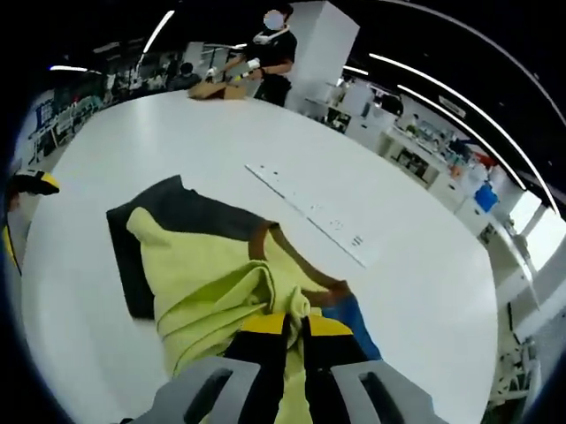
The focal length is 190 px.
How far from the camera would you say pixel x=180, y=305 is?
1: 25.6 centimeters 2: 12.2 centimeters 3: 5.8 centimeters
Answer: 2
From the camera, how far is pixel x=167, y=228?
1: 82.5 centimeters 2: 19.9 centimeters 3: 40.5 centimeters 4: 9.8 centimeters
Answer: 2
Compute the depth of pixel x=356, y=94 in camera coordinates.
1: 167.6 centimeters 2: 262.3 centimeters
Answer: 1
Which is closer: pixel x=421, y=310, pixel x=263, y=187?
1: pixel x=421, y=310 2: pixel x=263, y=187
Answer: 1
